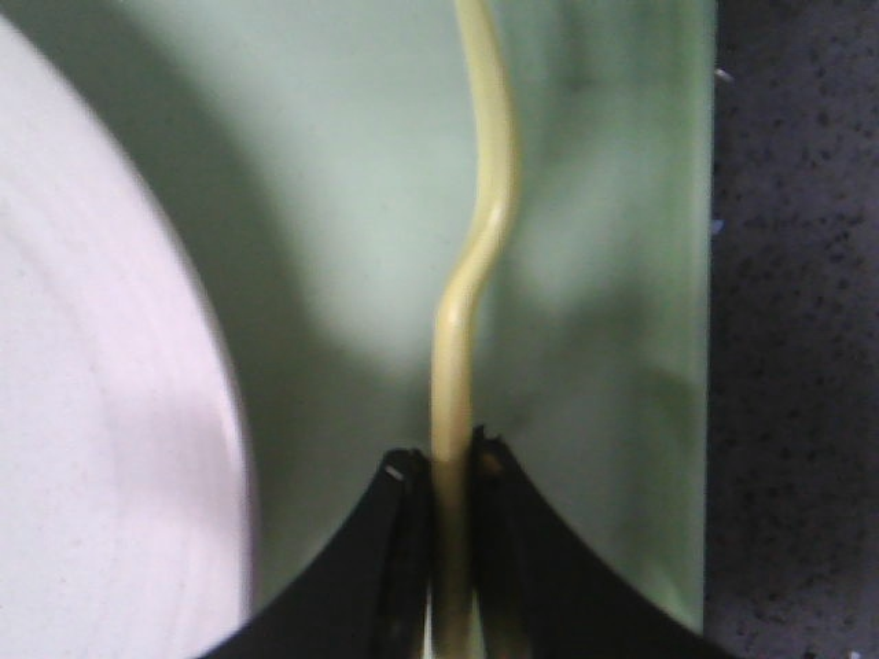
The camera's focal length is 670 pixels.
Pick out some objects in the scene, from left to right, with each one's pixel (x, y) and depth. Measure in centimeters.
- white plate: [124, 507], 13.6 cm
- light green tray: [313, 161], 12.9 cm

